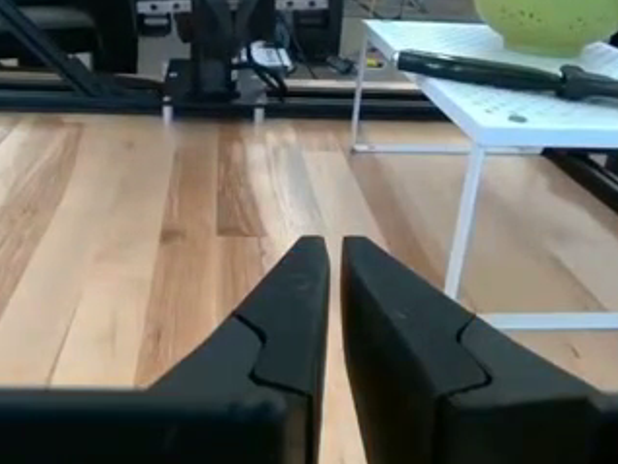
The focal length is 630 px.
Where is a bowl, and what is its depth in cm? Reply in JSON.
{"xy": [552, 8], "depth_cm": 47.2}
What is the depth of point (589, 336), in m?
0.394
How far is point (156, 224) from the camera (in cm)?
50.2
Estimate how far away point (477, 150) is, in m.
0.352
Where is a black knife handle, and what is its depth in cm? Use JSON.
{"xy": [449, 66], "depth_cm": 43.3}
